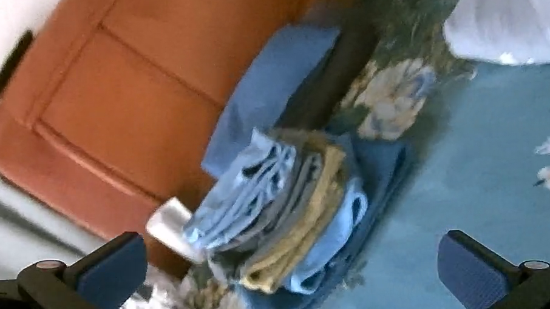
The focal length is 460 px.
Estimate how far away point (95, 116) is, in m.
0.964
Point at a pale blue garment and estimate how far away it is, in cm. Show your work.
Pixel: (307, 275)
Edge pixels: (309, 293), (356, 161)
Size in the image = sqrt((356 - 309)**2 + (293 - 161)**2) = 140 px
Real size ~ 22.4 cm
Depth = focal length * real size / size in the image = 460 * 22.4 / 140 = 73.6 cm
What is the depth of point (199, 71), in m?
1.059
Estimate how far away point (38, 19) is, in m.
1.003
